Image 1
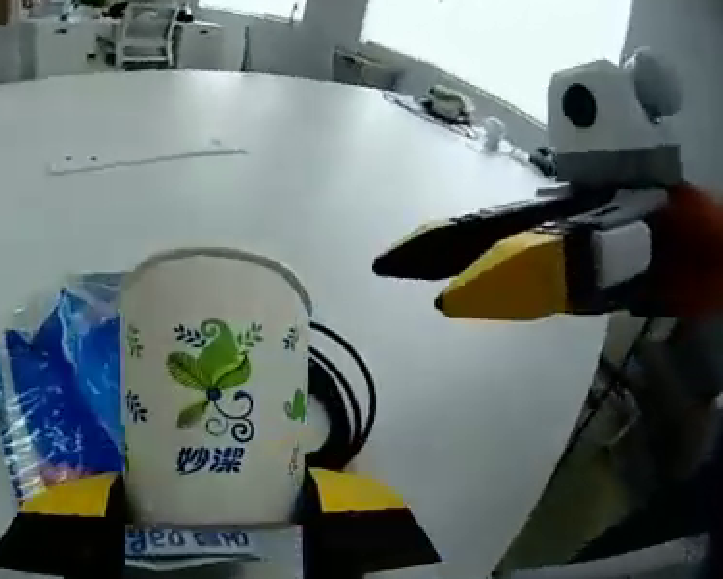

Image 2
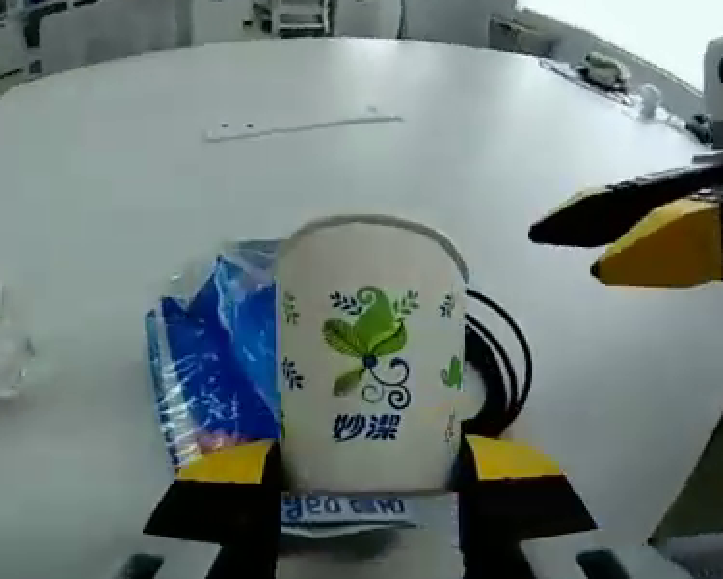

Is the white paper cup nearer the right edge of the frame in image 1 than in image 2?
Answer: no
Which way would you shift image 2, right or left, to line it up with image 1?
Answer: left
